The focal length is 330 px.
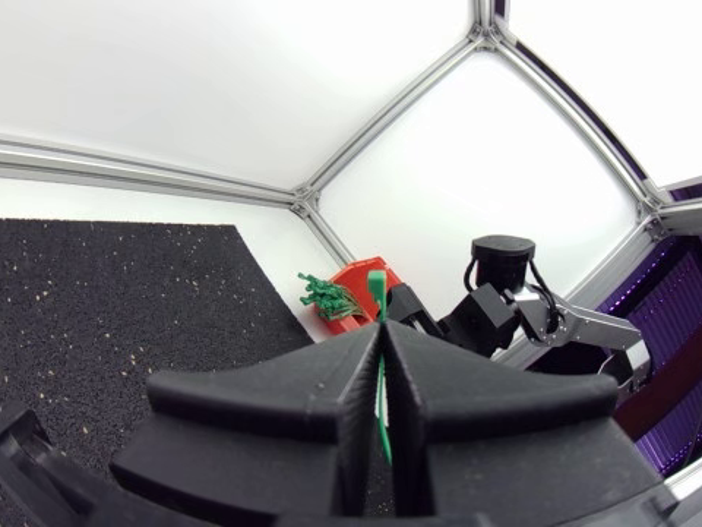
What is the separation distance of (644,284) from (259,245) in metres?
2.782

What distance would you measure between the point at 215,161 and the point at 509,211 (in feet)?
2.335

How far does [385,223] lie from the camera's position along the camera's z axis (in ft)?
2.967

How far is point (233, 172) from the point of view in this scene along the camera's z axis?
684mm

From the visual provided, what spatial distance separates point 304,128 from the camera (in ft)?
2.352

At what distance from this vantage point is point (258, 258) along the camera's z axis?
0.632 meters

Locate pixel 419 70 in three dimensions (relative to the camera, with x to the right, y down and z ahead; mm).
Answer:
(178, -523, 781)

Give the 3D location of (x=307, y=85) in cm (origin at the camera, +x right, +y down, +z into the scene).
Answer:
(-9.4, -35.5, 59.7)

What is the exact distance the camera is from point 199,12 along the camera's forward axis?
314 mm

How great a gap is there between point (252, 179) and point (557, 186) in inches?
30.56

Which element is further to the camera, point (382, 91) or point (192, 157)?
point (382, 91)

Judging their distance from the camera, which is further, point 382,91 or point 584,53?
point 382,91

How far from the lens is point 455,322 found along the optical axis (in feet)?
0.987

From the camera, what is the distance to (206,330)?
1.301 feet

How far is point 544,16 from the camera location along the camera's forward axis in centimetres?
49.2

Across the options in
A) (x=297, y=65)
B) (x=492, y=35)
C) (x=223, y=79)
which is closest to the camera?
(x=223, y=79)

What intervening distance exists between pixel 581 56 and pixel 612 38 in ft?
0.417

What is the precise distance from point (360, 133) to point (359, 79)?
20.7cm

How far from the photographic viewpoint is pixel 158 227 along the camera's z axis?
43.7cm

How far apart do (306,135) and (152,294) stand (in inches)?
21.20

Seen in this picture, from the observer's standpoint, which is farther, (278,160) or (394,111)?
(394,111)

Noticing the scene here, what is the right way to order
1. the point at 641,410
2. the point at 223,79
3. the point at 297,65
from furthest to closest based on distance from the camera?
1. the point at 641,410
2. the point at 297,65
3. the point at 223,79

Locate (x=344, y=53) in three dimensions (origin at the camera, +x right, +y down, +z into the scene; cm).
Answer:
(-2.2, -41.9, 57.1)
